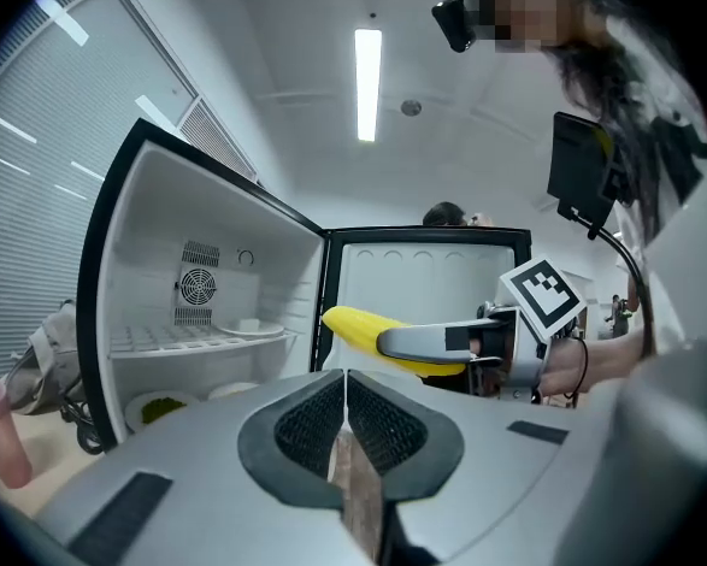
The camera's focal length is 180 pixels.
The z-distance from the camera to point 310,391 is 8 centimetres.
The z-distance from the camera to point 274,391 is 7 centimetres.
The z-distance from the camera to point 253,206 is 25 centimetres.
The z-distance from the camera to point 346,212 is 264 centimetres.
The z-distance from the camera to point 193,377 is 30 centimetres.
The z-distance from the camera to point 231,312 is 41 centimetres.
